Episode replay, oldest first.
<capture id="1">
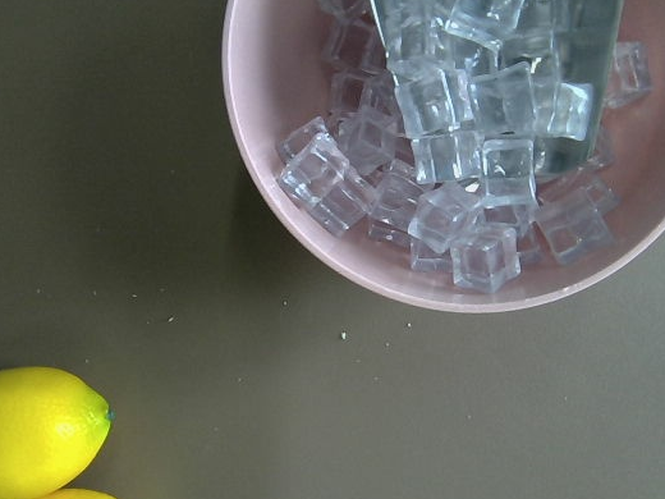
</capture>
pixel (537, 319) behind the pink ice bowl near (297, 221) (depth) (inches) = 3.5
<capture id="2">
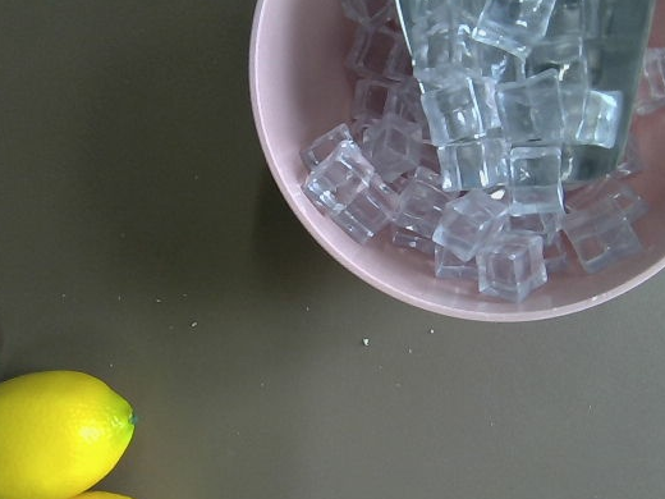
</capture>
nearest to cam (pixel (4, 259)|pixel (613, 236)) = pixel (613, 236)
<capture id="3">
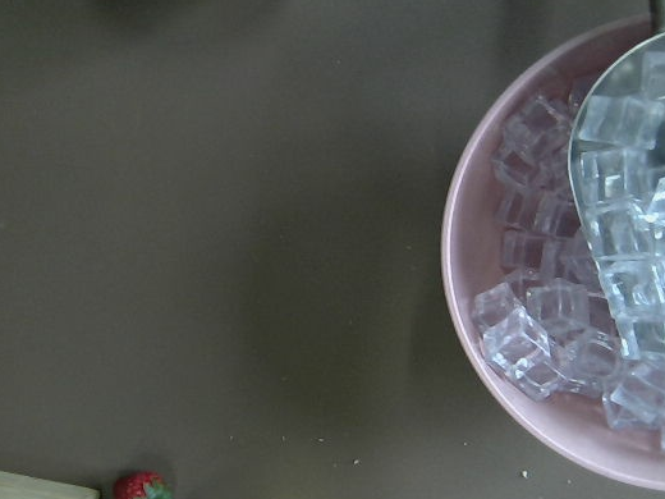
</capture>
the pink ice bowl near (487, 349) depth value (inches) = 11.2
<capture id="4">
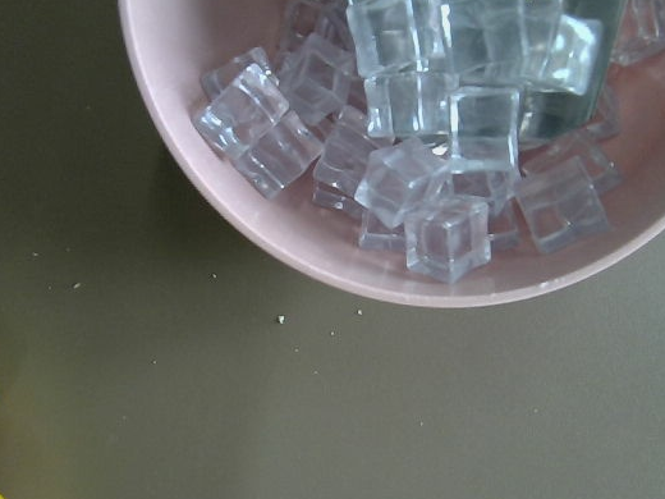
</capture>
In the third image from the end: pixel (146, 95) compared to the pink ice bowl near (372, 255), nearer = pink ice bowl near (372, 255)
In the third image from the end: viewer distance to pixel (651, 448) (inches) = 13.0
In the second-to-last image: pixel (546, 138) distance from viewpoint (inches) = 11.5
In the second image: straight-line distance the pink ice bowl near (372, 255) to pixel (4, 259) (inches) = 8.7
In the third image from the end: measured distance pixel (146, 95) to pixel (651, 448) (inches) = 13.7
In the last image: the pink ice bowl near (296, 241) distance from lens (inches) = 7.9
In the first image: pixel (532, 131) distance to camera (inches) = 9.6
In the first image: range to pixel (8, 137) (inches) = 13.3
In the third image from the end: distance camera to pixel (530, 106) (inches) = 9.6
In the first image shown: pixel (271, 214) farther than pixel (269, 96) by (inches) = 2.5
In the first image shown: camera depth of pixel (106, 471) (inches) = 13.3
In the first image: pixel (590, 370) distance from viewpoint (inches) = 13.2
